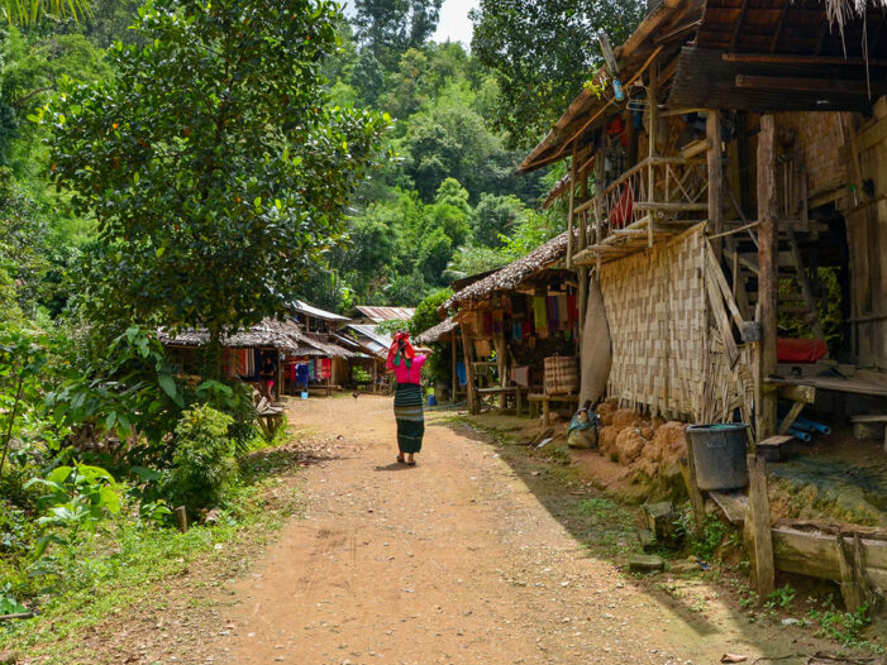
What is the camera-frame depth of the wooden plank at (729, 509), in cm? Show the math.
Edge pixels: (709, 497), (748, 497)
Actual size across the view ≈ 32.1 cm
Size in pixels = 748 - 709 = 39 px
Focal length ≈ 800 px
Distance from the camera = focal length × actual size / size in pixels = 800 × 32.1 / 39 = 658.5 cm
